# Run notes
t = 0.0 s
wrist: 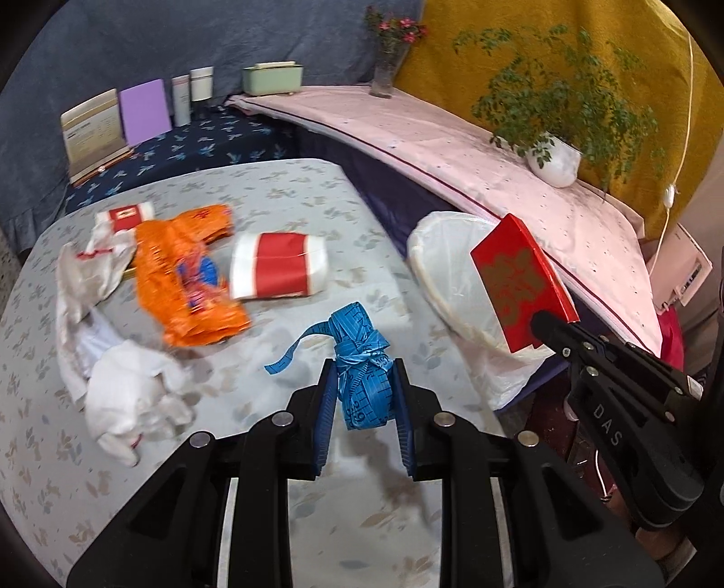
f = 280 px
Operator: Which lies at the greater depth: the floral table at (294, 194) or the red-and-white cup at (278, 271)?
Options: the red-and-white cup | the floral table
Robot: the floral table
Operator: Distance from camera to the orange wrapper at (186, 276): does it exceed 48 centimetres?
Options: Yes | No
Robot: No
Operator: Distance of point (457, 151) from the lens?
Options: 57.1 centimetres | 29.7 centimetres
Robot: 57.1 centimetres
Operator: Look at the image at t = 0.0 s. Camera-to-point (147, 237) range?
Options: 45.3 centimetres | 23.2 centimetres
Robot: 23.2 centimetres
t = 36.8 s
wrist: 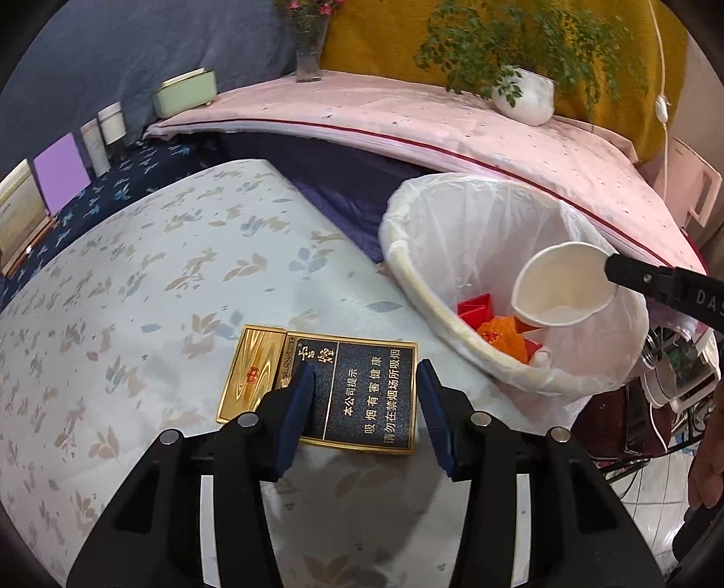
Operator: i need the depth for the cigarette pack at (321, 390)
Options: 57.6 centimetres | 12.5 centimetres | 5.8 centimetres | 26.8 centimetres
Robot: 12.5 centimetres
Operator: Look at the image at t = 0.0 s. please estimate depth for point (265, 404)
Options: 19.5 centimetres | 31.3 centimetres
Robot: 19.5 centimetres
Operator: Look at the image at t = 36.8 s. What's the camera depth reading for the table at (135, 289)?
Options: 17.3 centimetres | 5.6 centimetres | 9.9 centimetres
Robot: 17.3 centimetres
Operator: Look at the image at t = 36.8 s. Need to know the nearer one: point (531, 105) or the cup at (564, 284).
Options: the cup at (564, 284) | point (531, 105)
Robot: the cup at (564, 284)
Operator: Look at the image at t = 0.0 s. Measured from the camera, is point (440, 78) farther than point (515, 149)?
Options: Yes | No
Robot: Yes
